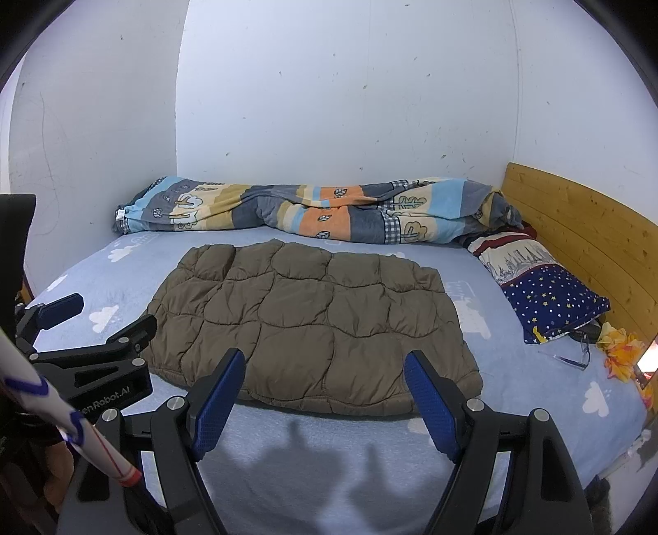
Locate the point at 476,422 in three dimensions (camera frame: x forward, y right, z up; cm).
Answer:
(6.6, 5.2, -4.8)

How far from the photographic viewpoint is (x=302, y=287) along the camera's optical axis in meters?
0.381

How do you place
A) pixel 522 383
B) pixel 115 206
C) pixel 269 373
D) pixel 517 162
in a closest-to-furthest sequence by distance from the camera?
pixel 269 373, pixel 522 383, pixel 115 206, pixel 517 162

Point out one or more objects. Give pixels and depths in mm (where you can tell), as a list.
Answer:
- wooden headboard [576,230]
- star-print pillow [551,300]
- rolled patchwork blanket [313,214]: 856 mm
- white wall [329,102]: 1029 mm

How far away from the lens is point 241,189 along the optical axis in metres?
1.010

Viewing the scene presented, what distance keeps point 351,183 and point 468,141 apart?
0.704 metres

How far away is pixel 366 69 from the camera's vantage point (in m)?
0.911

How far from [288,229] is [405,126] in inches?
32.39

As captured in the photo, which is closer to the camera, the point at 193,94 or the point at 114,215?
the point at 114,215

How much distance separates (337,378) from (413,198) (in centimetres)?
80.6

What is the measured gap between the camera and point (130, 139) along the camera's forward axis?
2.571 feet

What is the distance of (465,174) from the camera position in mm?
1131

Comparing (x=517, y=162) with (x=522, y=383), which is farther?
(x=517, y=162)

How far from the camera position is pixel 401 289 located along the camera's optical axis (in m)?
0.426

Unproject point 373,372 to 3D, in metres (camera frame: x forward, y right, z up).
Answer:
(0.293, 0.059, -0.108)

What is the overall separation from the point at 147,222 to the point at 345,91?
1096mm

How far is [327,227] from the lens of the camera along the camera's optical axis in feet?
2.738

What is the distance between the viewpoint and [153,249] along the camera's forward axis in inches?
29.21
